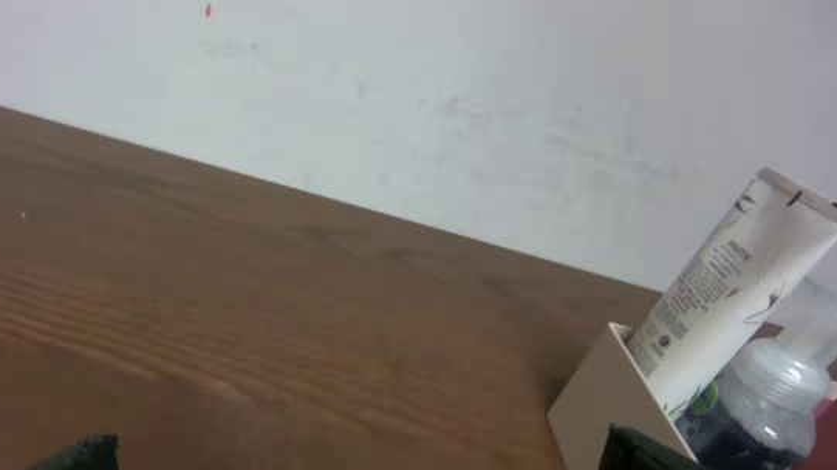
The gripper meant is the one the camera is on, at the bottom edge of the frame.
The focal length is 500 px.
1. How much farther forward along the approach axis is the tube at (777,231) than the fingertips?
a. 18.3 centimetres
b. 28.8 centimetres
a. 18.3 centimetres
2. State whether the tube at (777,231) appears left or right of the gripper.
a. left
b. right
b. right
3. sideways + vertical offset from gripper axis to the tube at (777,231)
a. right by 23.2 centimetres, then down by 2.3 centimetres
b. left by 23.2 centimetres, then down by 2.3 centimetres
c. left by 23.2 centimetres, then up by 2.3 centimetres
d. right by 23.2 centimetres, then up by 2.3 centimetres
a. right by 23.2 centimetres, then down by 2.3 centimetres
